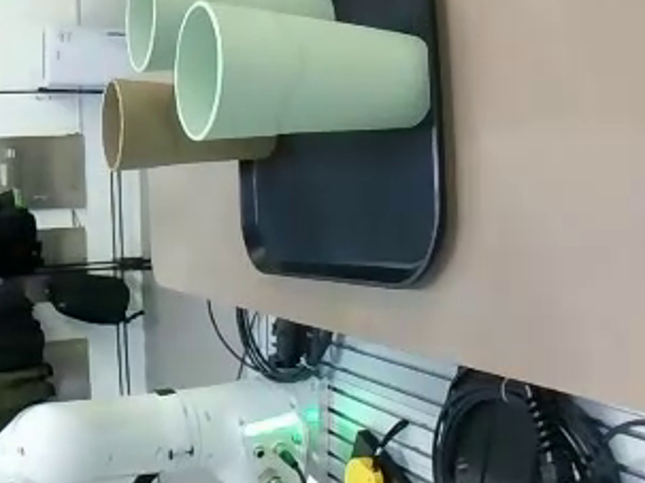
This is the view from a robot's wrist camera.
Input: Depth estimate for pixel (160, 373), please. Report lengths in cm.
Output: From the viewpoint of this photo, pixel (160, 373) is 422.4 centimeters away.
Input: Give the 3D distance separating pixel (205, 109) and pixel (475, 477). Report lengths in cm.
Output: The segment joining pixel (205, 109) and pixel (475, 477) has a length of 42.6 centimeters.
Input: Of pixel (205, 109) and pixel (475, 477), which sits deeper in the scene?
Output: Of pixel (205, 109) and pixel (475, 477), the one sitting further away is pixel (475, 477).
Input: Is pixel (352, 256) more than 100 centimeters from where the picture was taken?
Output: No
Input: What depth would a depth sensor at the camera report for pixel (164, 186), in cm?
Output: Along the camera's viewing axis, pixel (164, 186) is 107.6 centimeters out.
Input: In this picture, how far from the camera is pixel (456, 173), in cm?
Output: The camera sees pixel (456, 173) at a depth of 50.3 centimeters.
